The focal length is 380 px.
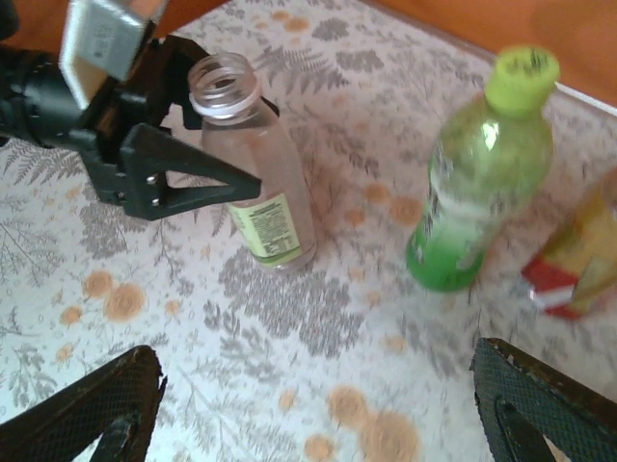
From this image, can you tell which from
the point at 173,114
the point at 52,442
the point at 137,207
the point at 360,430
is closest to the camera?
the point at 52,442

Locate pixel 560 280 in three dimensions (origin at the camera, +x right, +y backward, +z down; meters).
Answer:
(0.193, -0.286, 0.035)

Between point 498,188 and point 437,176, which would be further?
point 437,176

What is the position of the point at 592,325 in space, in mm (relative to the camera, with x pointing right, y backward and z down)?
(245, -322, 79)

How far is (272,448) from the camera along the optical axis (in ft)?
0.98

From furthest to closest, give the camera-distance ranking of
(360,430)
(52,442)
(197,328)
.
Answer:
1. (197,328)
2. (360,430)
3. (52,442)

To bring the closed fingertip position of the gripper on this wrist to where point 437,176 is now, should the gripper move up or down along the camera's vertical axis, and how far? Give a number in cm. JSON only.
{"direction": "up", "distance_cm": 6.8}

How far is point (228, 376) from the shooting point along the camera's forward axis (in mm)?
329

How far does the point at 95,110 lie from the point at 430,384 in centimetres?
31.1

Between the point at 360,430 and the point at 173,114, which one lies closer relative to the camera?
the point at 360,430

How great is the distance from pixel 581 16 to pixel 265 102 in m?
0.43

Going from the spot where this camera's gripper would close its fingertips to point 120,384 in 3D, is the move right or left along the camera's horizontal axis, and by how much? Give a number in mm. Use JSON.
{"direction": "left", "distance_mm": 40}

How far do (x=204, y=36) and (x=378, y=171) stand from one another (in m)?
0.39

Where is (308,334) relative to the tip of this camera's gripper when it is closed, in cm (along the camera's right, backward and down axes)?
(-0.4, -24.6, 5.9)

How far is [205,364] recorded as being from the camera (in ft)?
1.10

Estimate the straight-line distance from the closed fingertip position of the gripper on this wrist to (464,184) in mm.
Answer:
161

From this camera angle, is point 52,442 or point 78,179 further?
point 78,179

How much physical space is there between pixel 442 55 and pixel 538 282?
0.36 m

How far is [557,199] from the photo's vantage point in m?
0.39

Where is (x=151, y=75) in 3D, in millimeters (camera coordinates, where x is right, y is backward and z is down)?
(-96, -225, -96)

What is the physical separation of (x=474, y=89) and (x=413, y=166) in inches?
6.17

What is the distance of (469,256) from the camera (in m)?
0.28

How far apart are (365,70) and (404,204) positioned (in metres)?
0.23

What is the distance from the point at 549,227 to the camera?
0.37 m

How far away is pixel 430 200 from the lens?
10.49 inches

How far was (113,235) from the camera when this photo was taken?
41.9cm

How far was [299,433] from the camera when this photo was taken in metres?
0.30
